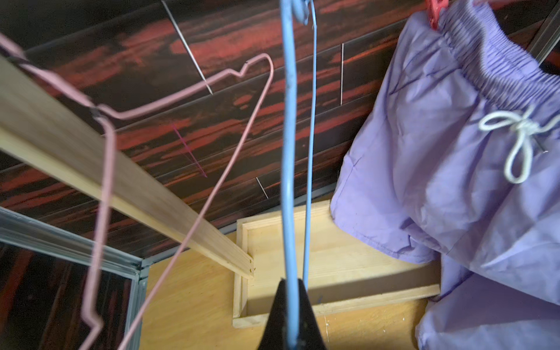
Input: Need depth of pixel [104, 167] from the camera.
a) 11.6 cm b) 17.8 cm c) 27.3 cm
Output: b)
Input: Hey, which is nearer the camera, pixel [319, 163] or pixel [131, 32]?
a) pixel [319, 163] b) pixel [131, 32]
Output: b)
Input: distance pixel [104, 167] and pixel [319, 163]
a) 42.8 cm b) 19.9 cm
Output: a)
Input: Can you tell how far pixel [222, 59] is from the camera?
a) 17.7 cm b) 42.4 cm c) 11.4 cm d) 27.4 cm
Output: d)
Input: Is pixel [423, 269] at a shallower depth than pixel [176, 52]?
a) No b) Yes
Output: a)
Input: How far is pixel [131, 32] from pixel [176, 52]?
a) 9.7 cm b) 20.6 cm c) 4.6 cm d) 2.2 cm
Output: c)
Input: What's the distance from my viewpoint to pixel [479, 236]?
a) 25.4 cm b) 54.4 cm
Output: a)
